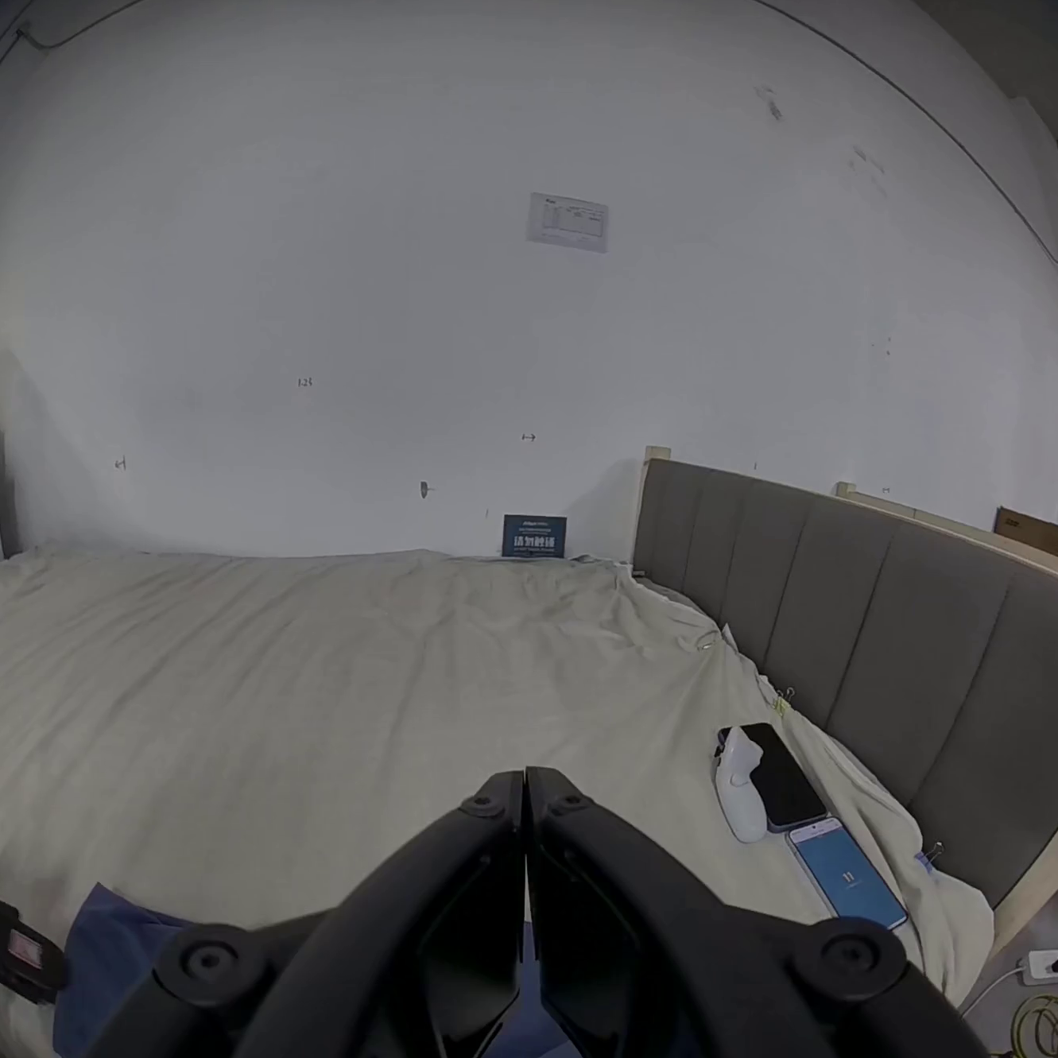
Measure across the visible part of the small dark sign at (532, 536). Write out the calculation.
True size ≈ 17.6 cm
Opposite edges: (503, 536), (565, 538)
Size in the image = √((565 - 503)² + (538 - 536)²) = 62 px
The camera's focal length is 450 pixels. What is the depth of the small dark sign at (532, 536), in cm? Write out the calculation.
Distance from the camera = focal length × true size / size in the image = 450 × 17.6 / 62 = 127.7 cm
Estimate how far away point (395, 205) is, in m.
0.898
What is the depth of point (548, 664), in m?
0.662
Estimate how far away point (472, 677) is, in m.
0.618
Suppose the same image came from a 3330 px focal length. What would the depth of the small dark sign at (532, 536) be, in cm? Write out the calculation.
Distance from the camera = focal length × true size / size in the image = 3330 × 17.6 / 62 = 945.3 cm
